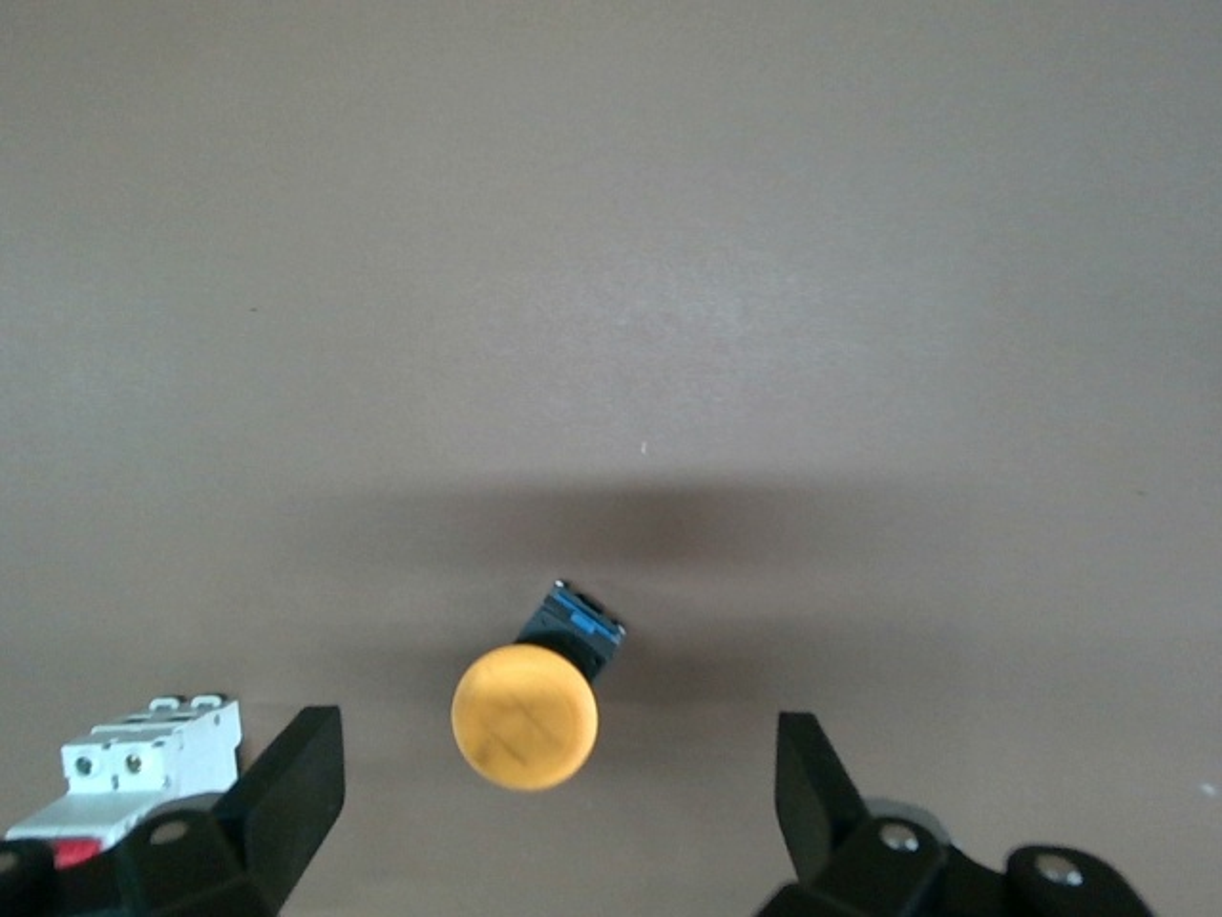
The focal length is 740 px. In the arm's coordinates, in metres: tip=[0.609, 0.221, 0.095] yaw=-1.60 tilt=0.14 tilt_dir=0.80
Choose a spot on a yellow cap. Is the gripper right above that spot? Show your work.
Yellow cap: pixel (526, 715)
Going straight down, the gripper lands at: (586, 684)
Error right in the picture ≈ -0.015 m
Error up in the picture ≈ -0.007 m
Picture right, in the arm's axes = (cos(yaw), sin(yaw)) = (cos(-1.60), sin(-1.60)) = (-0.029, -1.000)
Picture up, in the arm's axes = (-sin(yaw), cos(yaw)) = (1.000, -0.029)
Move = error right × picture right + error up × picture up = -0.015 × (-0.029, -1.000) + (-0.007) × (1.000, -0.029) = (-0.007, 0.015) m
Goal = tip + move = (0.609, 0.221) + (-0.007, 0.015) = (0.602, 0.236) m
Length of the move = √((-0.007)² + 0.015²) = 0.017 m
Lined up (within 0.02 m)? 0.017 < 0.02, so yes
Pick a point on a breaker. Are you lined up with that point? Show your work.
Breaker: pixel (136, 755)
Going straight down, the gripper lands at: (586, 684)
Error right in the picture ≈ -0.153 m
Error up in the picture ≈ -0.036 m
Picture right, in the arm's axes = (cos(yaw), sin(yaw)) = (cos(-1.60), sin(-1.60)) = (-0.029, -1.000)
Picture up, in the arm's axes = (-sin(yaw), cos(yaw)) = (1.000, -0.029)
Move = error right × picture right + error up × picture up = -0.153 × (-0.029, -1.000) + (-0.036) × (1.000, -0.029) = (-0.032, 0.154) m
Goal = tip + move = (0.609, 0.221) + (-0.032, 0.154) = (0.577, 0.375) m
Length of the move = √((-0.032)² + 0.154²) = 0.157 m
Lined up (within 0.02 m)? 0.157 ≥ 0.02, so no
